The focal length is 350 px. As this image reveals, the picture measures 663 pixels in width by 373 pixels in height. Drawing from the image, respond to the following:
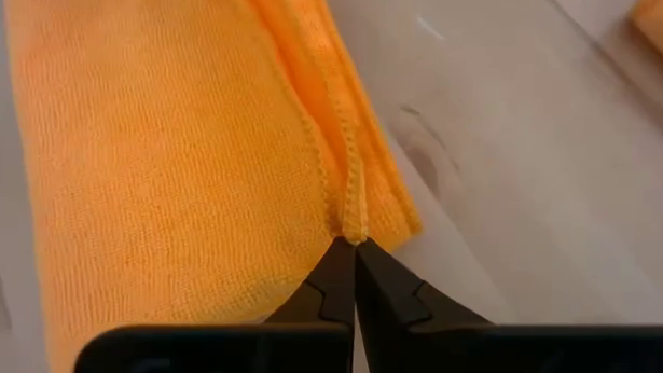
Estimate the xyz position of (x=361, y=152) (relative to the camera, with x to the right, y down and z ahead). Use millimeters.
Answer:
(11, -13, 131)

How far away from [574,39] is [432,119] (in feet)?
0.227

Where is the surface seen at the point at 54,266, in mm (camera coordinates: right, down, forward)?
(-111, 32, 136)

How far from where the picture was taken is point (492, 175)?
139mm

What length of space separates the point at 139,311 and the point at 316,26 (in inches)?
5.18

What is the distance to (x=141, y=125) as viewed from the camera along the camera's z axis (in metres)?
0.149

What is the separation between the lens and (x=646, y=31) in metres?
0.140

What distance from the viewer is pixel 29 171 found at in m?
0.146

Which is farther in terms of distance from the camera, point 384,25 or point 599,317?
point 384,25

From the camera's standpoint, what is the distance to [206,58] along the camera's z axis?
15.5 cm

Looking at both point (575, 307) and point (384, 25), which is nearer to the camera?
point (575, 307)

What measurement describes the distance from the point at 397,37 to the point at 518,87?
0.057 metres

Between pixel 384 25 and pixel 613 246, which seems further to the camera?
pixel 384 25

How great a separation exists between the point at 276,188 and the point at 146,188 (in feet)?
0.179

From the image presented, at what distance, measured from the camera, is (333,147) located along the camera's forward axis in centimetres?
13.5

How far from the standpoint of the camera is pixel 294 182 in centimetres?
13.6

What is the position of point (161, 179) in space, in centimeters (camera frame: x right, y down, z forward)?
(-7.0, -0.3, 14.2)

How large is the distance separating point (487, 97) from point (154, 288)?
15.4 cm

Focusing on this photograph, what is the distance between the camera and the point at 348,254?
0.298ft

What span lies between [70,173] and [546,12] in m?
0.216

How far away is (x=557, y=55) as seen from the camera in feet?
0.485
